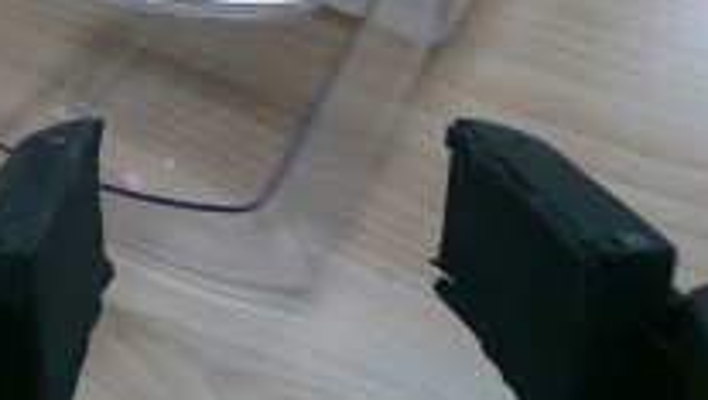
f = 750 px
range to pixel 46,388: 69 millimeters
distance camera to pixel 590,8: 249 millimeters
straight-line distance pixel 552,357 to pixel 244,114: 158 millimeters
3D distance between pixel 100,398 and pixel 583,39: 175 millimeters
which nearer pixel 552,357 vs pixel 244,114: pixel 552,357
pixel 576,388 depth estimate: 79 millimeters
